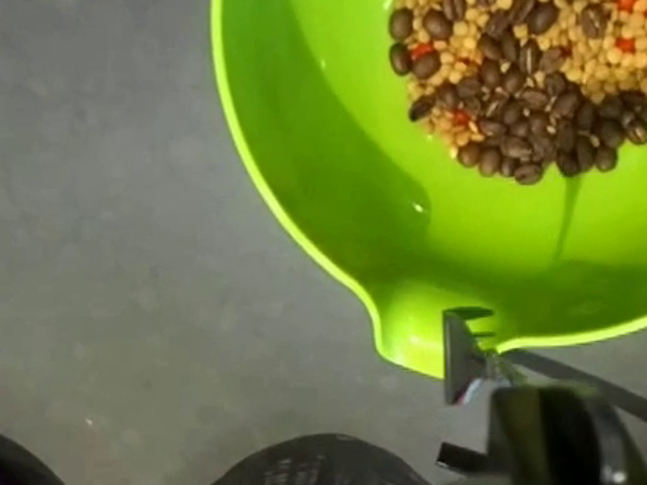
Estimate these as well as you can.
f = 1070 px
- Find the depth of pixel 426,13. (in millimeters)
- The camera is 394 mm from pixel 426,13.
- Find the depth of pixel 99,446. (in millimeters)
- The camera is 521 mm from pixel 99,446.
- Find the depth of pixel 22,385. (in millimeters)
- The camera is 521 mm from pixel 22,385.
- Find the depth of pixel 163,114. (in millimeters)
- The camera is 451 mm from pixel 163,114.
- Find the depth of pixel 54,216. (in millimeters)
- The camera is 483 mm from pixel 54,216.
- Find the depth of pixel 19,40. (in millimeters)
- The camera is 457 mm from pixel 19,40.
